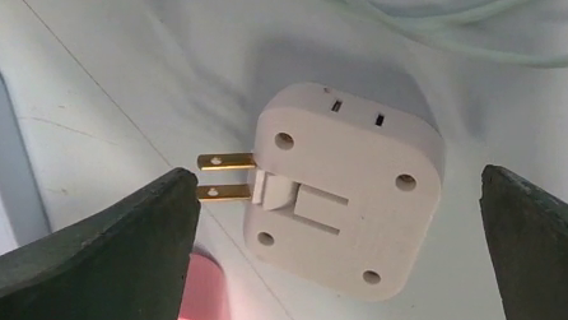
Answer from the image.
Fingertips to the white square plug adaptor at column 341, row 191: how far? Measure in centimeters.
0.7cm
